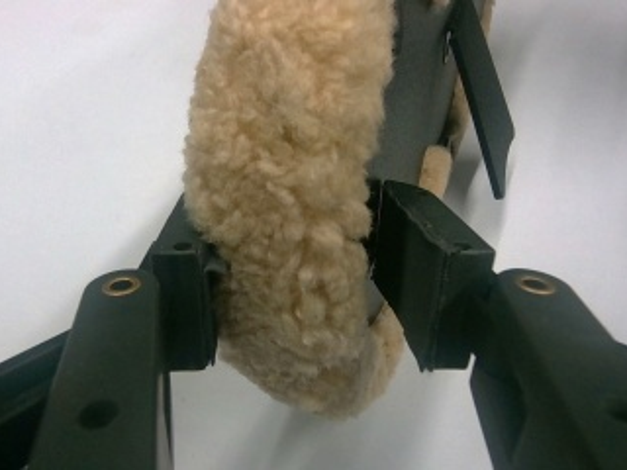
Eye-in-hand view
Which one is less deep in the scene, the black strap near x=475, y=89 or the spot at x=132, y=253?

spot at x=132, y=253

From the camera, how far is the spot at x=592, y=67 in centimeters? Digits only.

29.6

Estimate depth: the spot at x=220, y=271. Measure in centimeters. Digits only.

8.4

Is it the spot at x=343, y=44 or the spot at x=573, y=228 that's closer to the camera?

spot at x=343, y=44

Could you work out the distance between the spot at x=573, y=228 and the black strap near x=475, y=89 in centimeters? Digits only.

7.8

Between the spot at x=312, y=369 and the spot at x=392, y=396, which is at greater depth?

spot at x=392, y=396

